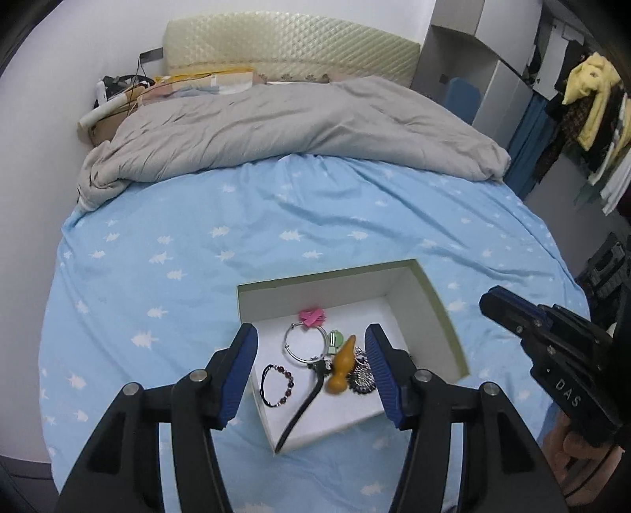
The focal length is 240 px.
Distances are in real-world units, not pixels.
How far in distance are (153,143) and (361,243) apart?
58.7 centimetres

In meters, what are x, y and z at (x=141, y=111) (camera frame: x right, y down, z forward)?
(-0.702, -0.643, 0.675)

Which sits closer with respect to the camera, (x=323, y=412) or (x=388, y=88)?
(x=323, y=412)

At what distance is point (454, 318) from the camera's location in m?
0.39

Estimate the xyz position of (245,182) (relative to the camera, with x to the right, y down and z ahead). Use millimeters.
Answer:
(-147, -191, 522)

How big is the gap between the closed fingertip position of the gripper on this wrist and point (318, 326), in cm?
22.6

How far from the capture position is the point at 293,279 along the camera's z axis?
0.890ft

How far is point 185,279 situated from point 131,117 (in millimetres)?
875

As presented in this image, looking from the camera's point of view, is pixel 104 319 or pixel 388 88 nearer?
pixel 104 319

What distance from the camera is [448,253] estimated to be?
0.47m

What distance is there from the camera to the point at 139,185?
48.1cm

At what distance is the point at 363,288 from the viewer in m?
0.35

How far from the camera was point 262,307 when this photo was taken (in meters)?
0.31

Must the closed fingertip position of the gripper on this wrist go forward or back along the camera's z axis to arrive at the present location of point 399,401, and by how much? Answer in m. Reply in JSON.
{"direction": "back", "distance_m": 0.062}

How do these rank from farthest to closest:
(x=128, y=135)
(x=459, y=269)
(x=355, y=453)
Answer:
(x=128, y=135) → (x=459, y=269) → (x=355, y=453)

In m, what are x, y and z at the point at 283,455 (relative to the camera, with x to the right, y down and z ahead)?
(-0.034, 0.240, 0.236)

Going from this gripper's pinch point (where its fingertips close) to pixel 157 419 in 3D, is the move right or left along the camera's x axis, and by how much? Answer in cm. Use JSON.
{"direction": "left", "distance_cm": 5.5}

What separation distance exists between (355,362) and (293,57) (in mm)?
1678

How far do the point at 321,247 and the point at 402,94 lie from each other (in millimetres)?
1037

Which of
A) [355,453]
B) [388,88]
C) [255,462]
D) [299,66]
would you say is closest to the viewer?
[255,462]

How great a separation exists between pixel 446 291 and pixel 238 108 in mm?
872

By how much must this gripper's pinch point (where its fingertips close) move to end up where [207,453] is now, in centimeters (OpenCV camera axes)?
(-2.7, 1.5, -8.5)

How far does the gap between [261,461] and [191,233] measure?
39.8 cm

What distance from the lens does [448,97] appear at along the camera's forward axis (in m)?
1.14

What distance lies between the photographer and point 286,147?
1.888ft

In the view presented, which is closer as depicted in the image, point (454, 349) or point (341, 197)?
point (454, 349)

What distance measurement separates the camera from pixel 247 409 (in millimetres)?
269
